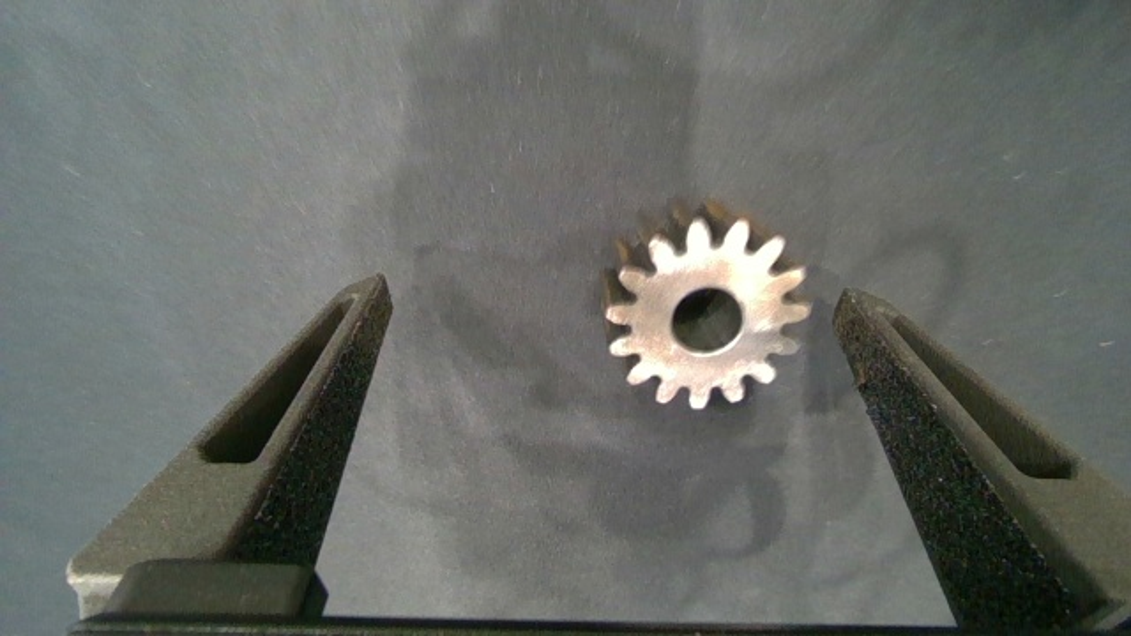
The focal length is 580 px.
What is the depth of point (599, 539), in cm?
17.7
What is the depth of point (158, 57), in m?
0.122
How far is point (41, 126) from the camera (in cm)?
12.7
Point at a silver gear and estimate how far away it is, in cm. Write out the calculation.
Location: (725, 267)
Endpoints: (619, 324), (785, 301)
Size in the image = sqrt((785 - 619)**2 + (324 - 301)**2) = 168 px
True size ~ 3.5 cm
Depth = focal length * true size / size in the image = 580 * 3.5 / 168 = 12.1 cm
